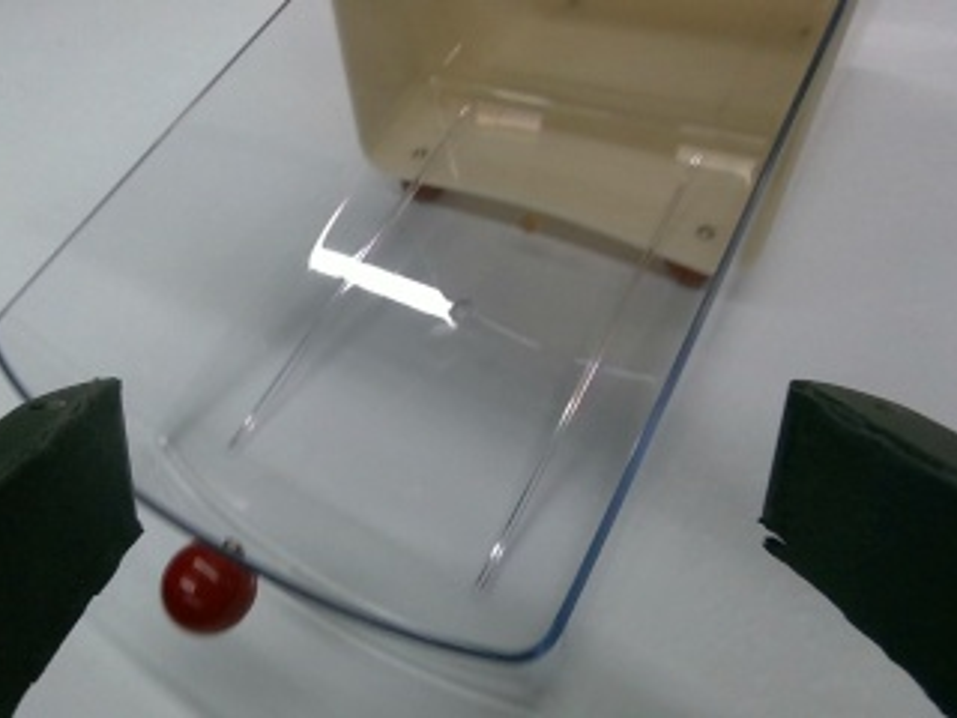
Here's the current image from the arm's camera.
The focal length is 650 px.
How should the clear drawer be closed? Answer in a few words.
Push its front gently inward.
What's the knob at (207, 584)'s width?
17 millimeters
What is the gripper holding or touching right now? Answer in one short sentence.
The gripper isn't holding anything; its jaws are open.
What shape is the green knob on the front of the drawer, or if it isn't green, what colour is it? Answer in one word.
Red
